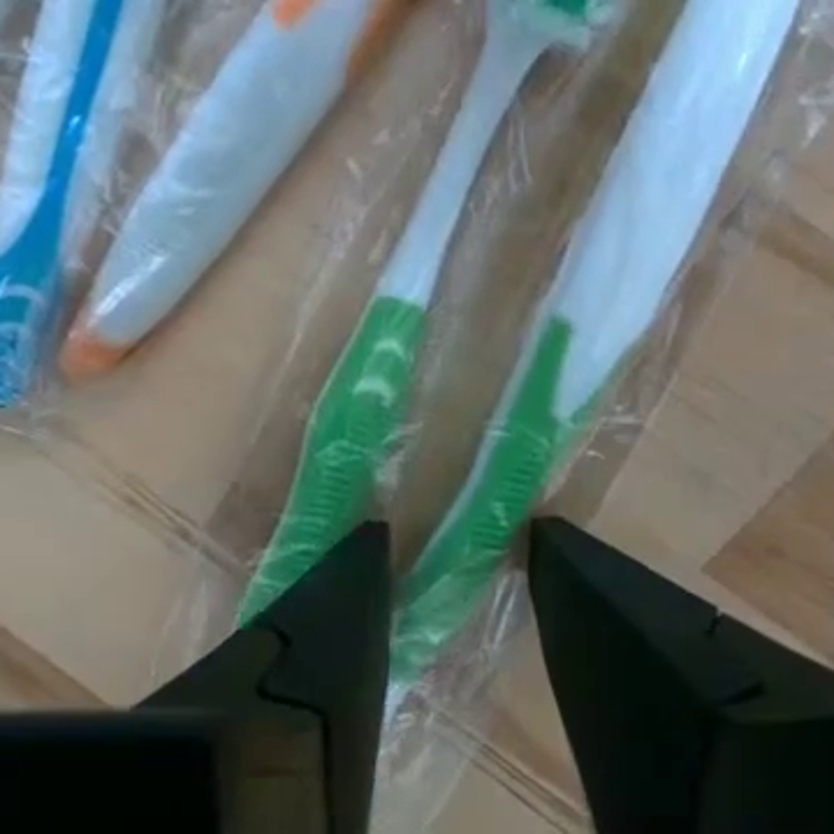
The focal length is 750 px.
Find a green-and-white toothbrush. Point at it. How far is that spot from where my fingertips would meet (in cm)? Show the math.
Where the fingertips would meet: pixel (478, 544), depth ≈ 10.9 cm
Green-and-white toothbrush: pixel (638, 230), depth ≈ 8.1 cm
Ahead = object depth - fingertip depth = 8.1 - 10.9 = -2.8 cm
Right of the fingertips ≈ 1.5 cm
Down from the fingertips ≈ -3.9 cm
Distance = √(ahead² + right² + down²) = √((-2.8)² + 1.5² + (-3.9)²) = 5.0 cm
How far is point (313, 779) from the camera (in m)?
0.054
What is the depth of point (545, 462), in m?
0.091
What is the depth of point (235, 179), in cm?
8.7
